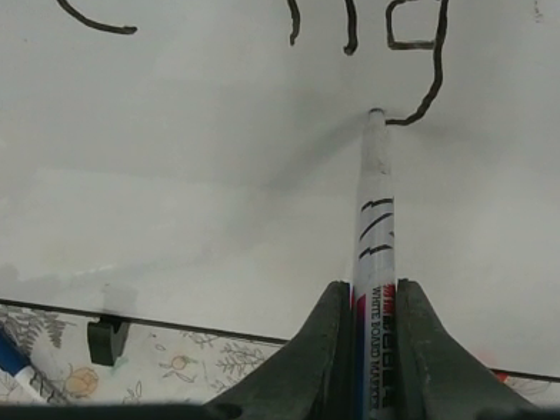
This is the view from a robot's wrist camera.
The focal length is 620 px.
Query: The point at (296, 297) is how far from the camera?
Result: 12.1 inches.
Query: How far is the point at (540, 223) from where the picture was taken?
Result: 8.4 inches.
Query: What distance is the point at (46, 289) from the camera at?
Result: 13.6 inches.
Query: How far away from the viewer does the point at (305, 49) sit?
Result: 6.6 inches.
